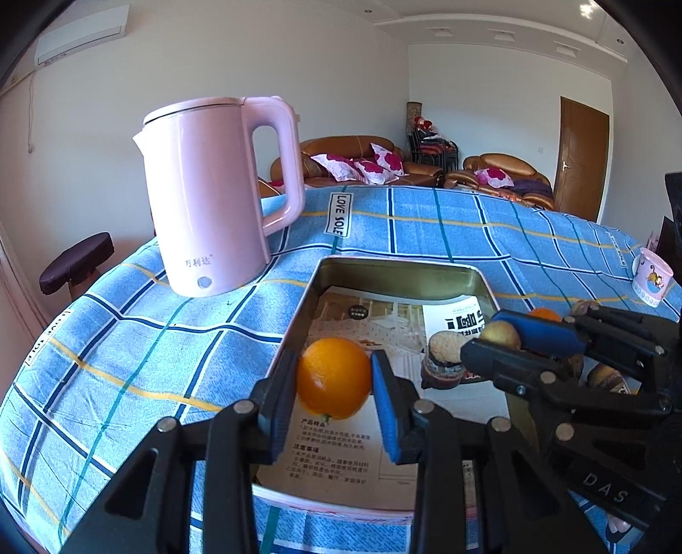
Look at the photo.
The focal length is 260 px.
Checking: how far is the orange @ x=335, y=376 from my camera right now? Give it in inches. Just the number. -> 4.1
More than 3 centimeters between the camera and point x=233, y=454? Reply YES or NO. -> YES
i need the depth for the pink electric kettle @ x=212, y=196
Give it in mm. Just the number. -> 234
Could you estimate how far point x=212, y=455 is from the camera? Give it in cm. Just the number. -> 5.4
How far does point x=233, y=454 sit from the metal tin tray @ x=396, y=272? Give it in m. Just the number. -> 0.211
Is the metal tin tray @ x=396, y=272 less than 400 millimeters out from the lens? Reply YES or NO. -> YES
